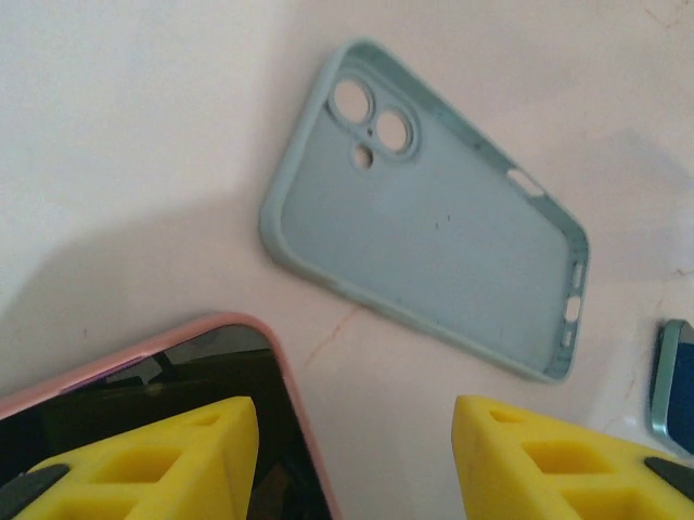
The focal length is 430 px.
(1) Quick one: depth of the point at (347, 174)?
[A] 24.3 cm
[B] 45.7 cm
[C] 12.9 cm
[D] 86.1 cm
Solution: C
(2) Give the depth of the point at (285, 207) relative to the camera.
[A] 21.0 cm
[B] 11.6 cm
Solution: B
(3) Next: depth of the point at (612, 313) minus depth of the point at (2, 368).
[A] 3.0 cm
[B] 13.8 cm
[C] 6.5 cm
[D] 29.5 cm
Solution: B
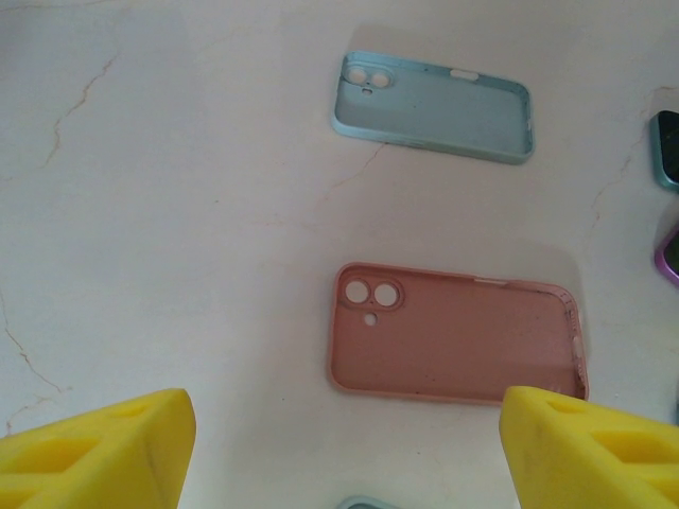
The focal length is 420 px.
(4) Quick one: depth of the point at (247, 81)?
[A] 58.0 cm
[B] 108.9 cm
[C] 204.4 cm
[D] 30.9 cm
Solution: D
(5) Give the depth of the point at (169, 94) relative to the camera.
[A] 21.1 cm
[B] 29.7 cm
Solution: B
(6) Next: depth of the point at (655, 164) minus depth of the point at (131, 315).
[A] 4.3 cm
[B] 7.8 cm
[C] 14.0 cm
[D] 25.4 cm
Solution: B
